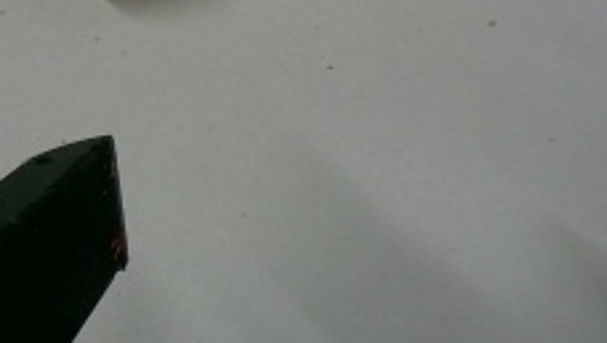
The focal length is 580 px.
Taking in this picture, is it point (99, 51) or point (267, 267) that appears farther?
point (99, 51)

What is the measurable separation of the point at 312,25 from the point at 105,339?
0.10m

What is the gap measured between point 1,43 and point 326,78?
0.12 metres

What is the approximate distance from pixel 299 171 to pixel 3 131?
0.09 m

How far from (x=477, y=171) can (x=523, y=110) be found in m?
0.02

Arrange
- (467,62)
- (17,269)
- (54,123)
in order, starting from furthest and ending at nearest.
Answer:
(54,123) → (467,62) → (17,269)

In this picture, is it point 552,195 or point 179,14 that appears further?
point 179,14

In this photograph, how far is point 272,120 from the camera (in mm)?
156

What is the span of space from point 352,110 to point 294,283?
48 mm

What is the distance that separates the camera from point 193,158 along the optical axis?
156 mm

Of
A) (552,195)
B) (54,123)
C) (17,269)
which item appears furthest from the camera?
(54,123)

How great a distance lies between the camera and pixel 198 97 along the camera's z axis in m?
0.17

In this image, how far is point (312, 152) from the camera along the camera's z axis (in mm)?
148

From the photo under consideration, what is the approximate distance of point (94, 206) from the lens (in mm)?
86

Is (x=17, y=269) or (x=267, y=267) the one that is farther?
(x=267, y=267)

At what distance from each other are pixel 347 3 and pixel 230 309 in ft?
0.31

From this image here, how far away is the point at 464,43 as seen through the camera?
154mm

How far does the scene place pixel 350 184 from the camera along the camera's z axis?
14.0 cm

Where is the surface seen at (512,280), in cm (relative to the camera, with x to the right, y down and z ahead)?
(4.3, 2.3, 12.0)

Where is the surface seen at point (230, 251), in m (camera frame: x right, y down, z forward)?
(-0.017, 0.018, 0.139)

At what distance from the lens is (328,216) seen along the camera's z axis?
138 millimetres

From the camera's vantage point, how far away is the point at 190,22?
184 millimetres

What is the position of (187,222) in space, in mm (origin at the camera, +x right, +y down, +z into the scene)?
(-28, 12, 146)
